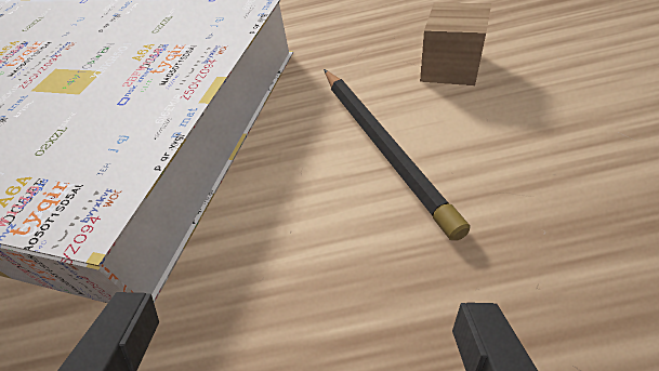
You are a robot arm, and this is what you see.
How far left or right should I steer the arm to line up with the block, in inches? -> 2.4 inches right
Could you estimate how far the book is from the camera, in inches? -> approximately 6.0 inches
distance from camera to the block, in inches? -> approximately 6.8 inches
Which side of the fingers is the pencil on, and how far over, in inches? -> 1.3 inches right
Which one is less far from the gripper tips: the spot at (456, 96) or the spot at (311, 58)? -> the spot at (456, 96)
